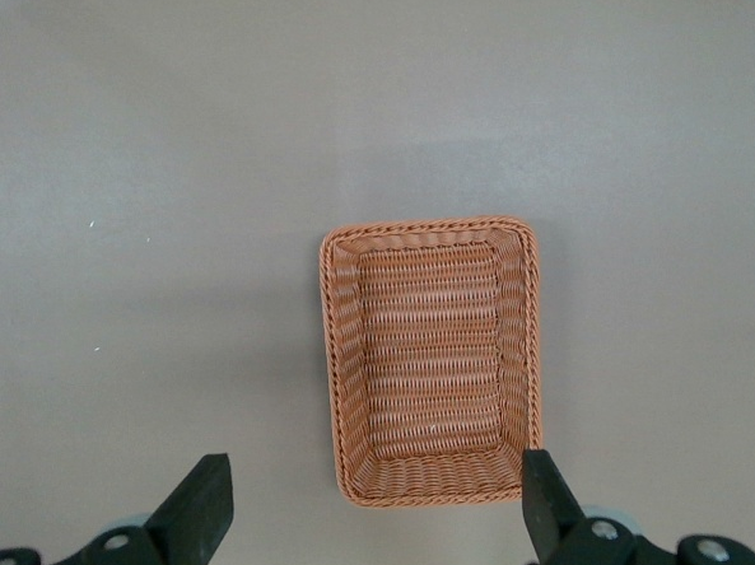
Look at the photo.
### In gripper-forward terms, how far away is the brown basket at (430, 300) from the tips? Report lengths in centimetres.
44.6

### Lateral shift needed to align the end effector with the brown basket? Report lengths in centimetres.
right: 4.0

